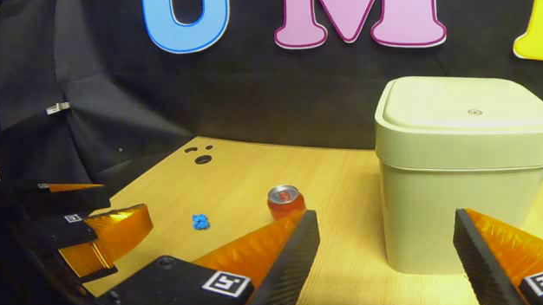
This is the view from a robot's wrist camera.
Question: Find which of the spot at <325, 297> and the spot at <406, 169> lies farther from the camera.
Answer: The spot at <325, 297>

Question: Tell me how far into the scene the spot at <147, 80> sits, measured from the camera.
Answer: Approximately 78.9 cm

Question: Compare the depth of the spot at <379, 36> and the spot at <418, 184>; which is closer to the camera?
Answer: The spot at <418, 184>

